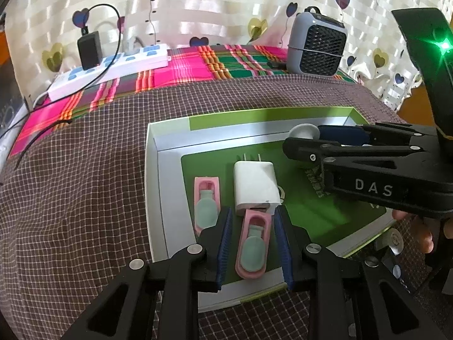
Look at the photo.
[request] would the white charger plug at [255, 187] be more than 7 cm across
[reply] No.
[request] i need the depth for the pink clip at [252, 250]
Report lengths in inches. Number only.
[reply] 4.2
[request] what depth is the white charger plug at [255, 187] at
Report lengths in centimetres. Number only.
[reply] 13.9
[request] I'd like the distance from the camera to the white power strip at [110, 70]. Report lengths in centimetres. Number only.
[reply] 24.2
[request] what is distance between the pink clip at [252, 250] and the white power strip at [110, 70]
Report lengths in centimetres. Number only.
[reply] 34.8
